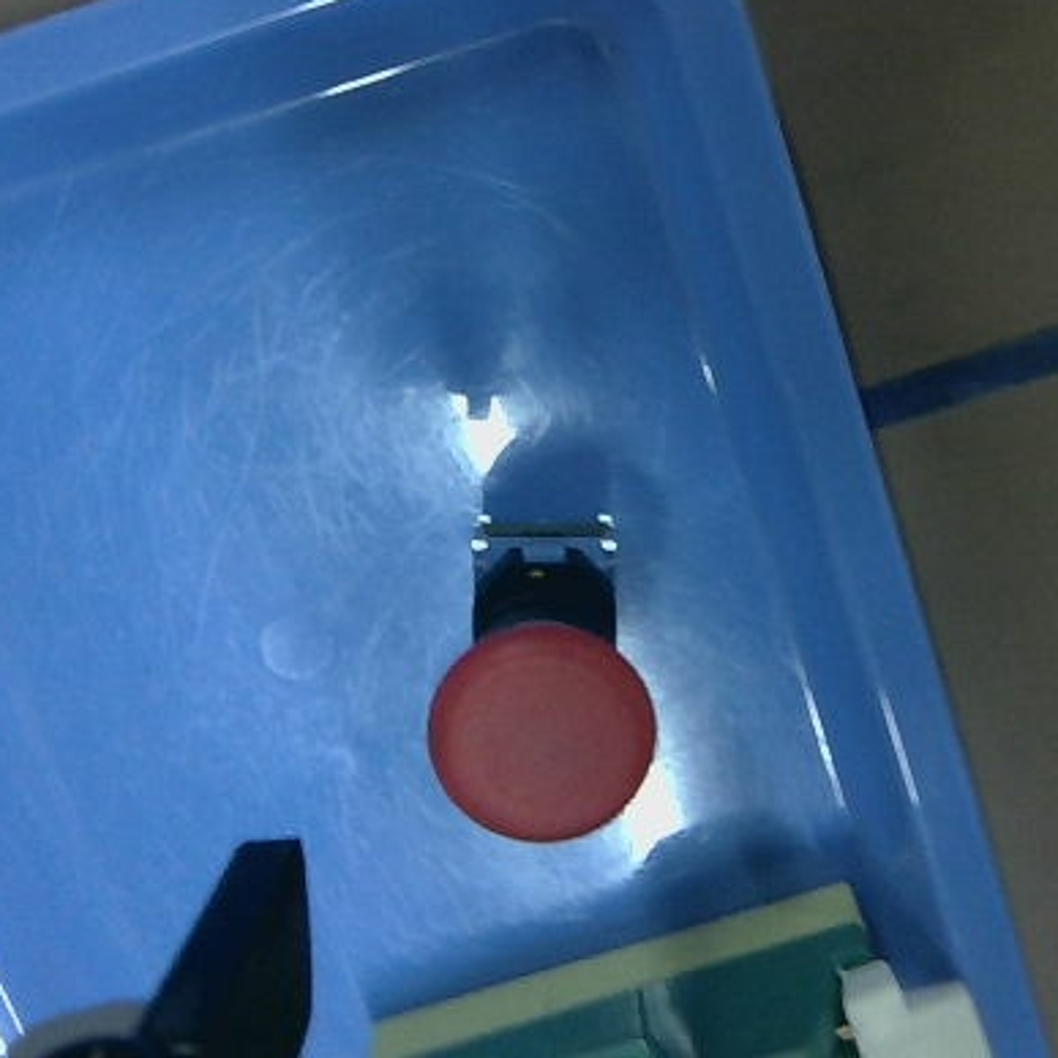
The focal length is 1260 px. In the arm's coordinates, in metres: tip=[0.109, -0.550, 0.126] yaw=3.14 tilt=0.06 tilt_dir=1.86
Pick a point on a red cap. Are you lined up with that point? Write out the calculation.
Red cap: at (543, 723)
Going straight down, the gripper lands at: (655, 695)
Offset right in the picture ≈ -0.018 m
Offset up in the picture ≈ -0.003 m
Picture right, in the arm's axes = (cos(yaw), sin(yaw)) = (cos(3.14), sin(3.14)) = (-1.000, 0.002)
Picture up, in the arm's axes = (-sin(yaw), cos(yaw)) = (-0.002, -1.000)
Move = offset right × picture right + offset up × picture up = -0.018 × (-1.000, 0.002) + (-0.003) × (-0.002, -1.000) = (0.018, 0.003) m
Goal = tip + move = (0.109, -0.550) + (0.018, 0.003) = (0.127, -0.547) m
Distance to move = √(0.018² + 0.003²) = 0.018 m
Lined up (within 0.02 m)? 0.018 < 0.02, so yes
